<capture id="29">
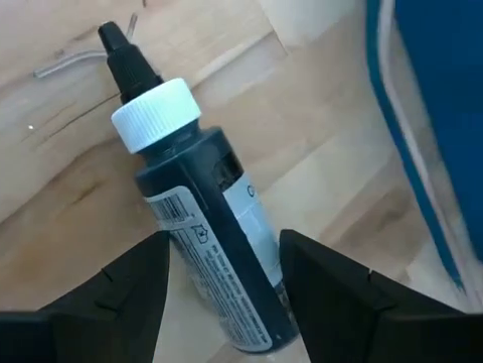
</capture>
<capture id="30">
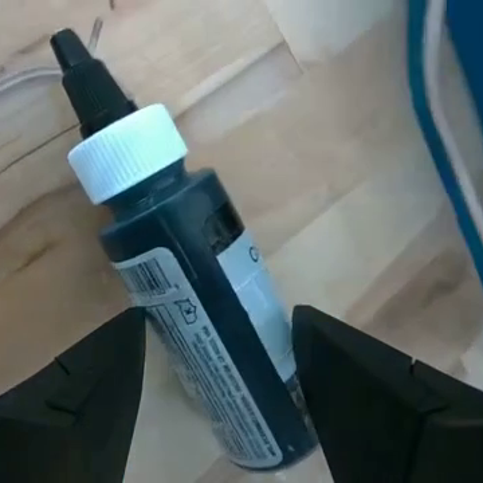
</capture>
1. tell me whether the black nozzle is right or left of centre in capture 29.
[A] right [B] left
B
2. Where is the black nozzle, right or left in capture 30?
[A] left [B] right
A
